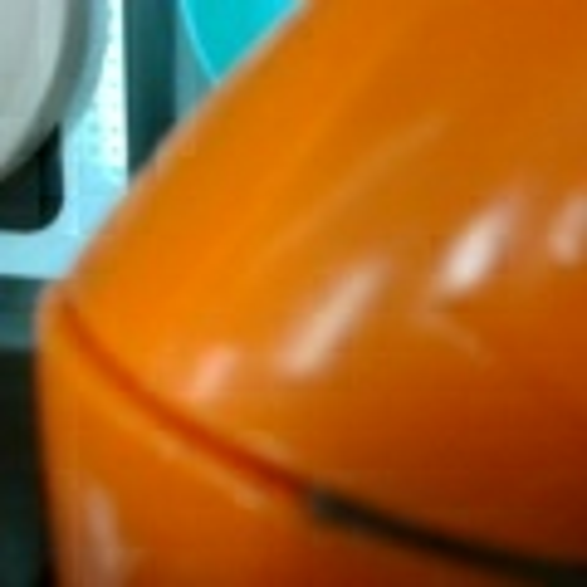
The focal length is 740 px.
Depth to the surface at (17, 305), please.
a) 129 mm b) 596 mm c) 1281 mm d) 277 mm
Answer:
d) 277 mm
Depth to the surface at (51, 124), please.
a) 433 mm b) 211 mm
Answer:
b) 211 mm
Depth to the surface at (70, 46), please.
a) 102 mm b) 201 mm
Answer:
b) 201 mm
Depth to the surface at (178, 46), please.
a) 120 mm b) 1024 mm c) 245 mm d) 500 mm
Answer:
c) 245 mm
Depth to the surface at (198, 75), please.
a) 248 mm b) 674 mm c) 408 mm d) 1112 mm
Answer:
a) 248 mm
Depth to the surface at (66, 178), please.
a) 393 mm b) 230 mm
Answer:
b) 230 mm
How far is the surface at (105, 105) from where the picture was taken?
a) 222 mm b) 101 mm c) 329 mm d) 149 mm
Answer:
a) 222 mm
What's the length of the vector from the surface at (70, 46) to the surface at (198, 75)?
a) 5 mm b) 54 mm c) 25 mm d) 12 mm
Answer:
b) 54 mm
